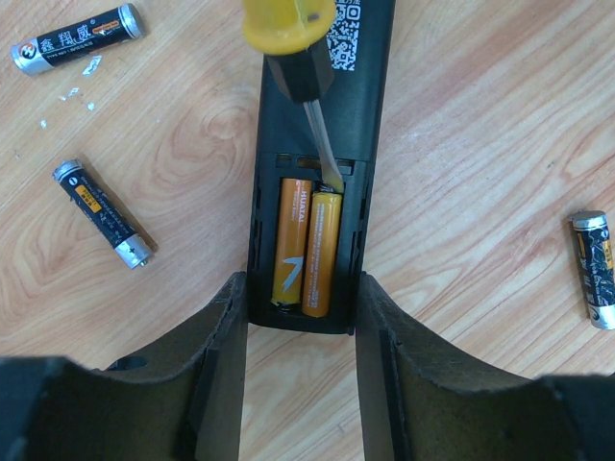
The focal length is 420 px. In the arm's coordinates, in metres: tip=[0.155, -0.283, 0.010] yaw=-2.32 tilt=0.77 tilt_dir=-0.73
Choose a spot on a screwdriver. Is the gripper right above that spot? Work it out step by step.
Screwdriver: pixel (287, 24)
Where the gripper would land: (304, 282)
Offset right in the image ~ -0.003 m
Offset up in the image ~ 0.064 m
Image right, in the arm's axes = (cos(yaw), sin(yaw)) = (cos(-2.32), sin(-2.32)) = (-0.681, -0.732)
Image up, in the arm's axes = (-sin(yaw), cos(yaw)) = (0.732, -0.681)
Move = offset right * image right + offset up * image up = -0.003 * (-0.681, -0.732) + 0.064 * (0.732, -0.681) = (0.049, -0.041) m
New position = tip + move = (0.155, -0.283) + (0.049, -0.041) = (0.204, -0.324) m
Distance to move = sqrt(0.049**2 + (-0.041)**2) = 0.064 m
Lined up (within 0.02 m)? 0.064 >= 0.02, so no
